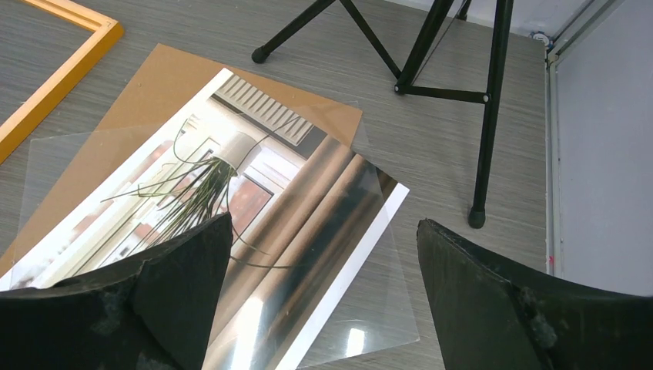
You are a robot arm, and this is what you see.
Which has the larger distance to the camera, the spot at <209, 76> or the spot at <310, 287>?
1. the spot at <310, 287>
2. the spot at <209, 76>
2.
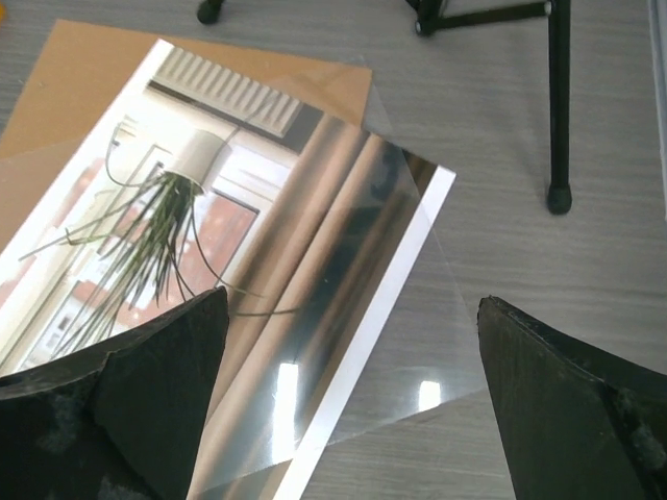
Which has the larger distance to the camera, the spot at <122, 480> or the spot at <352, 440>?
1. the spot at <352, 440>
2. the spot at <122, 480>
1.
